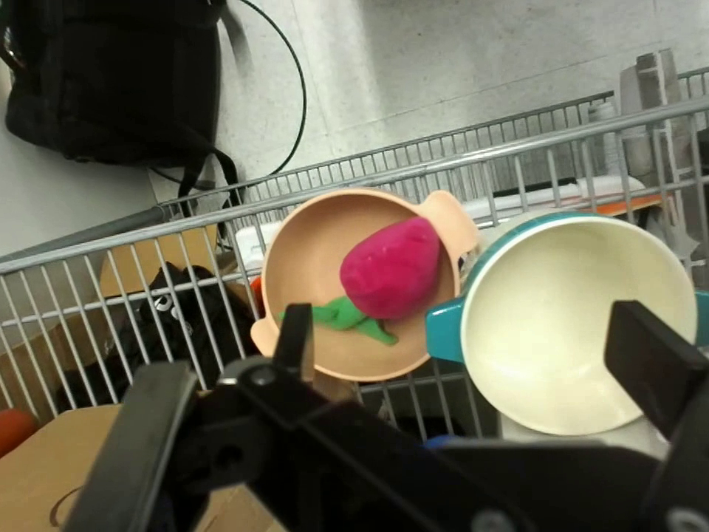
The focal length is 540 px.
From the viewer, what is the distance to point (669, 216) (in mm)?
648

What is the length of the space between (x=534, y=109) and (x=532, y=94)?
0.027 metres

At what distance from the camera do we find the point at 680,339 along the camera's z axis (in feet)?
0.431

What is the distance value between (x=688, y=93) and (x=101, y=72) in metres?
0.875

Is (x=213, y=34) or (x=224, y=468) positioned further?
(x=213, y=34)

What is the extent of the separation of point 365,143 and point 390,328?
0.766 m

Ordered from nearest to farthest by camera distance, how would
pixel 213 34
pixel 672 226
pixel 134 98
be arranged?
1. pixel 672 226
2. pixel 134 98
3. pixel 213 34

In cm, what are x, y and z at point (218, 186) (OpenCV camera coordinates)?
(-28.0, -16.4, 112.2)

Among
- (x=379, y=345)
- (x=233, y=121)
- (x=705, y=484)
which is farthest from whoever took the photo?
(x=233, y=121)

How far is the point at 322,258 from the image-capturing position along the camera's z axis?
0.355 metres

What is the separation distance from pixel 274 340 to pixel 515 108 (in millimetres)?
804

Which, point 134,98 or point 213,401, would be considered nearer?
point 213,401

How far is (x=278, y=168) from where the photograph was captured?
111.4 centimetres

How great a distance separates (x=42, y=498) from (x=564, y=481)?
34.2 centimetres

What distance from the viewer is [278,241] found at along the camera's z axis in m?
0.330

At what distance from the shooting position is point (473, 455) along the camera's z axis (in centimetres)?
9.5

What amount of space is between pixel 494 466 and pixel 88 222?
97.7 centimetres

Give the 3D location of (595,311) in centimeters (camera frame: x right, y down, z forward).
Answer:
(14.3, 2.7, 31.8)

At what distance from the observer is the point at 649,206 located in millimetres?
665

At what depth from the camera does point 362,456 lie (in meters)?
0.086

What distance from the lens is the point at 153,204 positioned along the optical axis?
3.709ft

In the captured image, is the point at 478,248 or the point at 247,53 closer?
the point at 478,248

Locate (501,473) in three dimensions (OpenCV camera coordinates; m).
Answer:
(0.025, 0.035, 0.090)
